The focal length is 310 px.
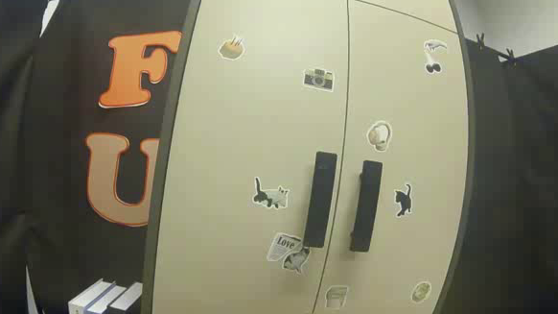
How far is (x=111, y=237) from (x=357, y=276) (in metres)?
0.802

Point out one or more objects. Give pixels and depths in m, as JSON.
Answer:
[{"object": "cream double-door shoe cabinet", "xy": [290, 188], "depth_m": 0.446}]

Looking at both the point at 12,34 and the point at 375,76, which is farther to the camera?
the point at 12,34

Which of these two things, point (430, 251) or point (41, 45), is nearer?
point (430, 251)

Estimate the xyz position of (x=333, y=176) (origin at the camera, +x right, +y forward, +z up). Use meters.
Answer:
(0.077, 0.429, -0.030)

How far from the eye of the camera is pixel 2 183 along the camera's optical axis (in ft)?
2.293

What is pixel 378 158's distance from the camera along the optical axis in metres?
0.474

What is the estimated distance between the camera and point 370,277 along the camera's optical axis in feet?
1.487

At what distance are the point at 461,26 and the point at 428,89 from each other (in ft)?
0.783

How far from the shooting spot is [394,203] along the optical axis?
46.9cm

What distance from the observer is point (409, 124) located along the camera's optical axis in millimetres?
491

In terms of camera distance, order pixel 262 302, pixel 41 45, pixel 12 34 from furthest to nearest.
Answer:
pixel 41 45 → pixel 12 34 → pixel 262 302

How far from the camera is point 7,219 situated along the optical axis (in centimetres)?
71.0

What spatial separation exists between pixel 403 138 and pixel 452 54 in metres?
0.252

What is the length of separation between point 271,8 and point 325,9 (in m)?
0.097

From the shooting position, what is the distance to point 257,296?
1.396ft

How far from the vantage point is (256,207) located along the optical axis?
0.436 meters

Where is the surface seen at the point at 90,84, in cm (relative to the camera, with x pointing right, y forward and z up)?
(-64.0, 89.3, 30.2)
